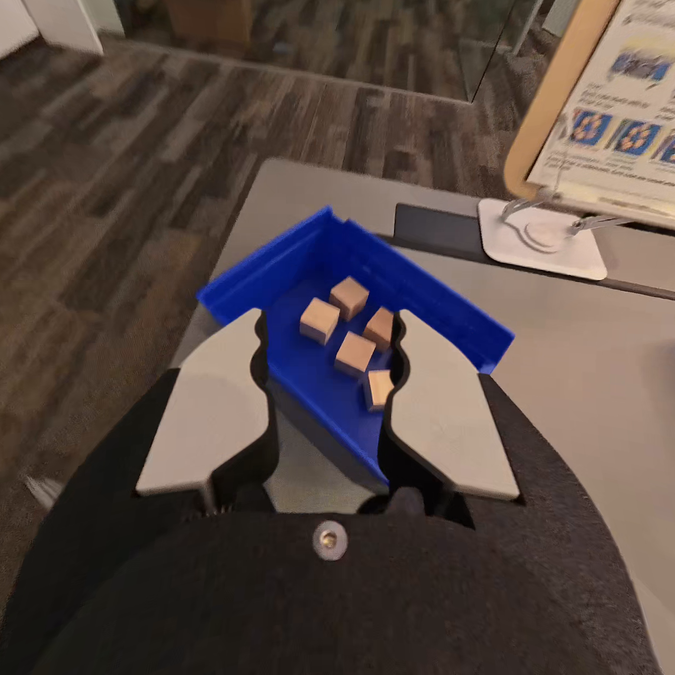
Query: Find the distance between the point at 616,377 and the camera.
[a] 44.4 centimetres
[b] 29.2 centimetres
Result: a
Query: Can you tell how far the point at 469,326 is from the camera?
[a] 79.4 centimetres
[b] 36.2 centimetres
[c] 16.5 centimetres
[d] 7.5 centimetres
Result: b
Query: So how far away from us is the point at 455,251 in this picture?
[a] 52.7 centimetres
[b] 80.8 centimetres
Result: a
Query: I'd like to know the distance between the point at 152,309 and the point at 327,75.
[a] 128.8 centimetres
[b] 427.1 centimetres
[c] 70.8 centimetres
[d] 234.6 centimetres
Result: d
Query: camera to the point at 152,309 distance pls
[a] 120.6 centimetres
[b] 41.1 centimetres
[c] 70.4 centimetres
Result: a
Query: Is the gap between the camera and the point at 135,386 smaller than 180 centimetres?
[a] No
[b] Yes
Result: b
